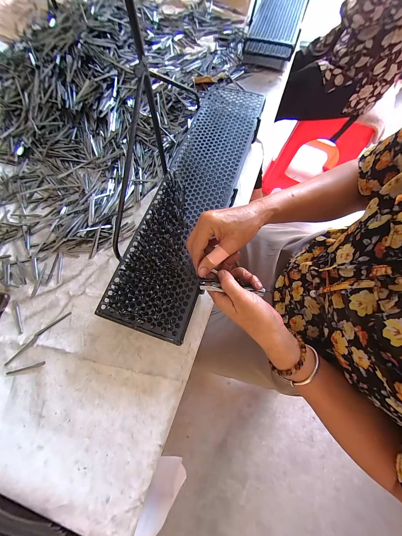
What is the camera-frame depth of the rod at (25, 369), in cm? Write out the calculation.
Edges: (5, 375), (45, 363)
True size across the line of sight ≈ 7.3 cm
Apparent size = √((45 - 5)² + (375 - 363)²) = 42 px
Focal length ≈ 190 px
Depth = focal length · true size / apparent size = 190 · 7.3 / 42 = 33.0 cm
